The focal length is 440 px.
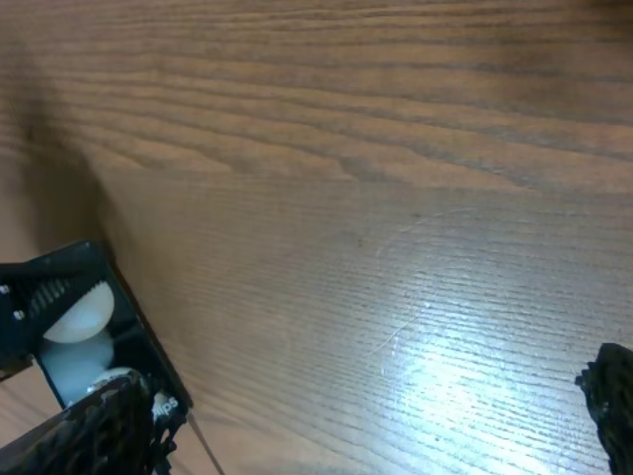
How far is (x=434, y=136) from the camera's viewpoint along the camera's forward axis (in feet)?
0.75

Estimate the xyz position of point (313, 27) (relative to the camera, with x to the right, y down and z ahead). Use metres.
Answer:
(-0.001, -0.122, 0.257)

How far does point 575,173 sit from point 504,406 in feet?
0.41

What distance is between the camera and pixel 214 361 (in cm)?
32.9

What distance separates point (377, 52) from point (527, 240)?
12.8cm

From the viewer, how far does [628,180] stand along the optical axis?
187mm

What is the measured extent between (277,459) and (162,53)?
295mm

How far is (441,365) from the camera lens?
242 mm

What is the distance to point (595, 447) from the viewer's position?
7.8 cm

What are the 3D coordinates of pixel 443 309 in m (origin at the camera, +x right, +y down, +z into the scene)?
(0.070, 0.040, 0.238)

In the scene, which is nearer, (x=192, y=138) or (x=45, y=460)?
(x=45, y=460)

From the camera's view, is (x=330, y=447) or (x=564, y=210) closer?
(x=564, y=210)

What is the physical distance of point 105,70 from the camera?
0.35 m

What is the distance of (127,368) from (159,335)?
0.03 metres

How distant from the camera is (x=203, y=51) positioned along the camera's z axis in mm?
300

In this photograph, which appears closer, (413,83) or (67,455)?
(67,455)

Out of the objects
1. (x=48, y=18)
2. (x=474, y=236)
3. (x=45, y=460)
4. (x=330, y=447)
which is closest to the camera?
(x=45, y=460)

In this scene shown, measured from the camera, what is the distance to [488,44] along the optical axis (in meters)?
0.21

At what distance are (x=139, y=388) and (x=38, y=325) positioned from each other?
281 mm

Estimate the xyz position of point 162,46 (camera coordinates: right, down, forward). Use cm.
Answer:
(-10.6, -13.3, 31.7)

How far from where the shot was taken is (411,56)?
9.06 inches

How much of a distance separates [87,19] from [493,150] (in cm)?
32.3

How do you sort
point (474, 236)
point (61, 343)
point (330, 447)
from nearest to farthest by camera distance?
point (474, 236), point (330, 447), point (61, 343)
